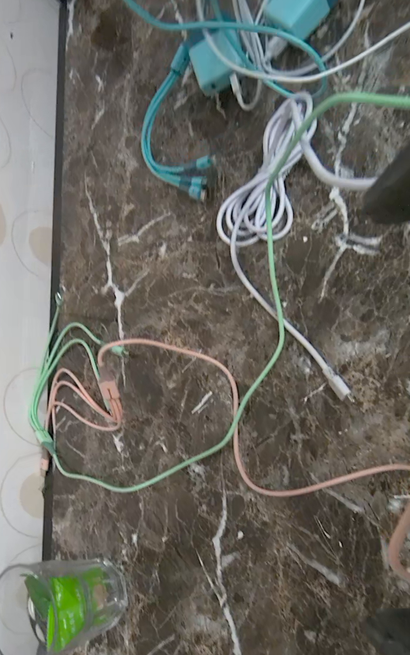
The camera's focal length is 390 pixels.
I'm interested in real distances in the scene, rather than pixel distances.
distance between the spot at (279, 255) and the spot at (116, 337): 17.6 cm
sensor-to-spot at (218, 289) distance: 38.4 cm
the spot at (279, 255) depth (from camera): 36.5 cm
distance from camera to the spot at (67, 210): 53.6 cm
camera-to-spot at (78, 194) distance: 53.3 cm
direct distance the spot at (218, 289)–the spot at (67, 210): 25.9 cm
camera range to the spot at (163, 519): 33.4 cm
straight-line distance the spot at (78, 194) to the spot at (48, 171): 11.3 cm
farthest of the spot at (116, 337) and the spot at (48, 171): the spot at (48, 171)
